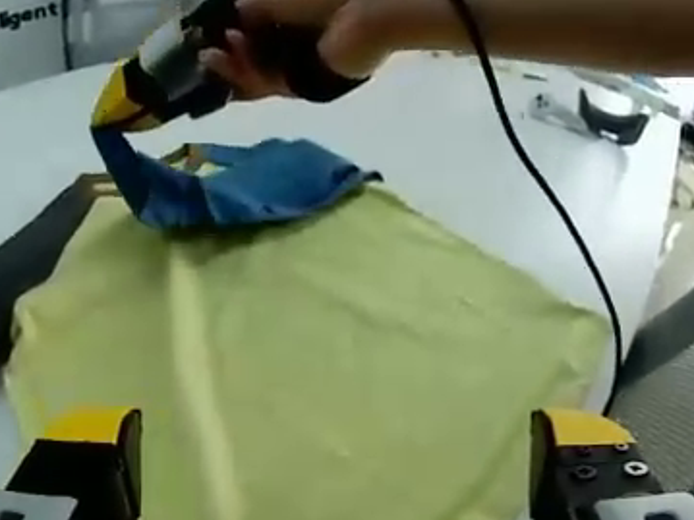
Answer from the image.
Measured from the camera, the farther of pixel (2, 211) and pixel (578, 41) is pixel (2, 211).
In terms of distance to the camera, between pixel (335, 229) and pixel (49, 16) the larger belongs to pixel (49, 16).
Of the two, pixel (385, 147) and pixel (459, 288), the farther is pixel (385, 147).
